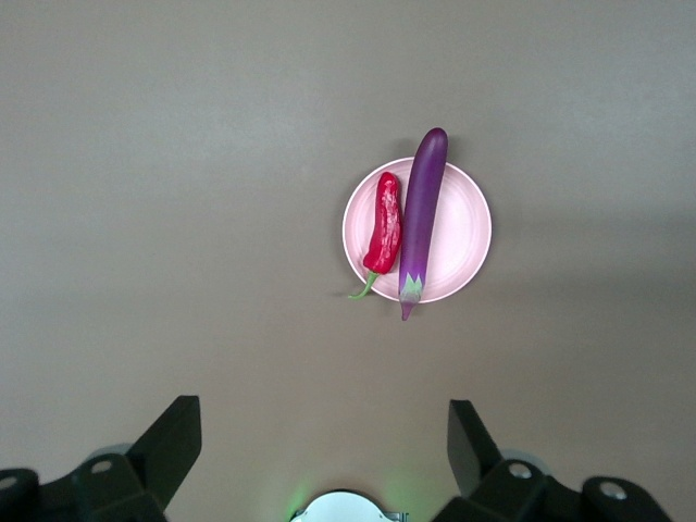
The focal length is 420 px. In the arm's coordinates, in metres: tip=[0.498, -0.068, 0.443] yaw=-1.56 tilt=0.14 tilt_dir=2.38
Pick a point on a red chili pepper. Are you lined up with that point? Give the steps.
Red chili pepper: at (385, 241)
Spot straight below the gripper: (373, 255)
Error right in the image ≈ 0.017 m
Error up in the image ≈ 0.018 m
Image right, in the arm's axes = (cos(yaw), sin(yaw)) = (cos(-1.56), sin(-1.56)) = (0.011, -1.000)
Image up, in the arm's axes = (-sin(yaw), cos(yaw)) = (1.000, 0.011)
Move = error right · image right + error up · image up = 0.017 · (0.011, -1.000) + 0.018 · (1.000, 0.011) = (0.018, -0.017) m
Goal = tip + move = (0.498, -0.068) + (0.018, -0.017) = (0.516, -0.085) m
Distance to move = √(0.018² + (-0.017)²) = 0.025 m
Lined up (within 0.02 m)? 0.025 ≥ 0.02, so no
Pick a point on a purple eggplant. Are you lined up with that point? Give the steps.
Purple eggplant: at (431, 154)
Spot straight below the gripper: (373, 255)
Error right in the image ≈ 0.072 m
Error up in the image ≈ 0.126 m
Image right, in the arm's axes = (cos(yaw), sin(yaw)) = (cos(-1.56), sin(-1.56)) = (0.011, -1.000)
Image up, in the arm's axes = (-sin(yaw), cos(yaw)) = (1.000, 0.011)
Move = error right · image right + error up · image up = 0.072 · (0.011, -1.000) + 0.126 · (1.000, 0.011) = (0.127, -0.071) m
Goal = tip + move = (0.498, -0.068) + (0.127, -0.071) = (0.625, -0.139) m
Distance to move = √(0.127² + (-0.071)²) = 0.145 m
Lined up (within 0.02 m)? 0.145 ≥ 0.02, so no
